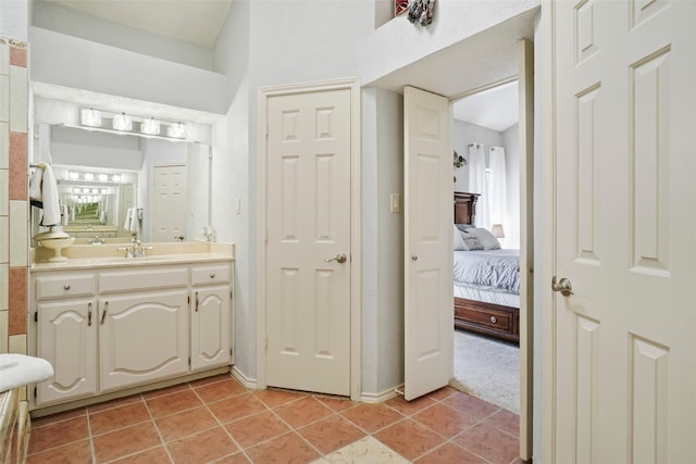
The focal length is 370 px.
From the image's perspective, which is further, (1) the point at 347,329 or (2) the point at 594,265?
(1) the point at 347,329

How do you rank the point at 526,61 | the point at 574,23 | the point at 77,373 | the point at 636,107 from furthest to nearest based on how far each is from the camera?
the point at 77,373 > the point at 526,61 > the point at 574,23 > the point at 636,107

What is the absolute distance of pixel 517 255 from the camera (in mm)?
4023

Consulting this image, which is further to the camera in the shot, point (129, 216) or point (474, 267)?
point (474, 267)

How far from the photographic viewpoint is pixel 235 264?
278 cm

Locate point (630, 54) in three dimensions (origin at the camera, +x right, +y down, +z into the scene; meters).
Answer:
(0.82, -0.52, 1.07)

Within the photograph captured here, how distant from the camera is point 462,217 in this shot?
596cm

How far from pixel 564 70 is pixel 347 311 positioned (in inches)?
68.0

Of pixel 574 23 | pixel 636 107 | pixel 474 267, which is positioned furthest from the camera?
pixel 474 267

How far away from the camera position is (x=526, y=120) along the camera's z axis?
173 cm

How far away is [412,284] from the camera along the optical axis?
2342 millimetres

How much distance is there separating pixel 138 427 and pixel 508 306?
3021 millimetres

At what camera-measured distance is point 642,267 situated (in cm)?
103

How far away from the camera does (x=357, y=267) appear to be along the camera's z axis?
237cm

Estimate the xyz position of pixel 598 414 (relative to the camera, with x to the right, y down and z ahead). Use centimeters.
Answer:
(81, 59, 119)

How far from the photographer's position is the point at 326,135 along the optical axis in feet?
7.95

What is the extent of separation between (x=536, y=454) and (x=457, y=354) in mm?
1607

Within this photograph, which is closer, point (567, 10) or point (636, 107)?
point (636, 107)

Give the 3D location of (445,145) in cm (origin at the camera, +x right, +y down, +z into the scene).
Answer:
(67, -60, 253)

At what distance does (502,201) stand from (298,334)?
560cm

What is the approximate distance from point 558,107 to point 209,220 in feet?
8.85

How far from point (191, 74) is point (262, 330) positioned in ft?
6.63

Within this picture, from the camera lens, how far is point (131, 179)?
292 cm
